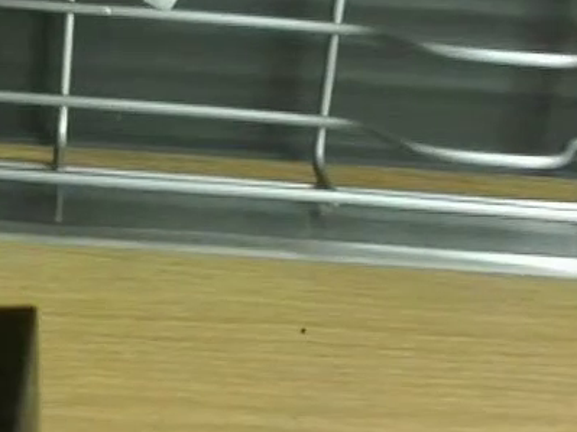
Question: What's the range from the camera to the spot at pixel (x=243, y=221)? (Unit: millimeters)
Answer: 306

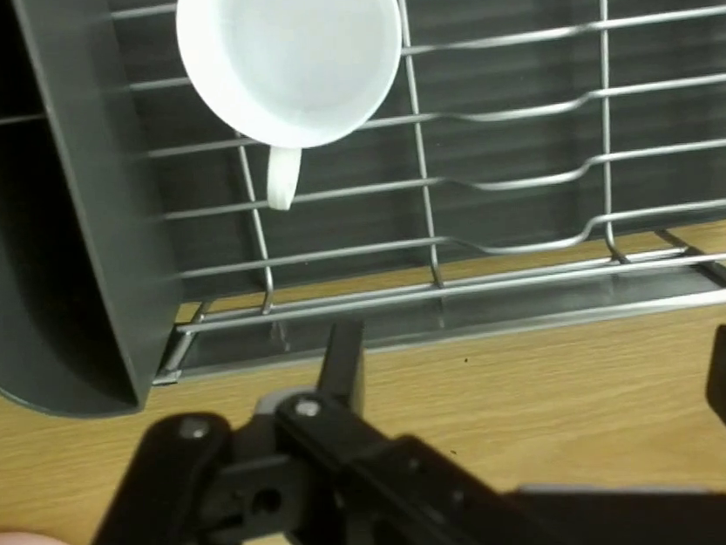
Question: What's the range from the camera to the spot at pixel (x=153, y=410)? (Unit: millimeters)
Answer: 418

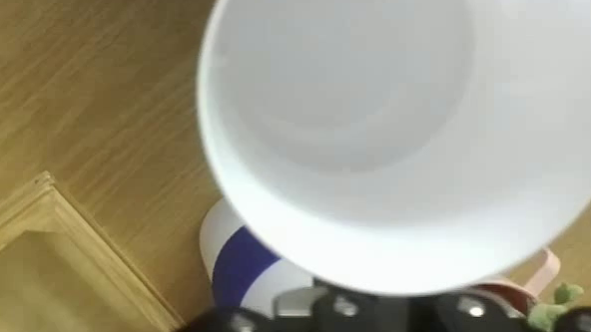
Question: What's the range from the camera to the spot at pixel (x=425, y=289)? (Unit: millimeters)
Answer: 134

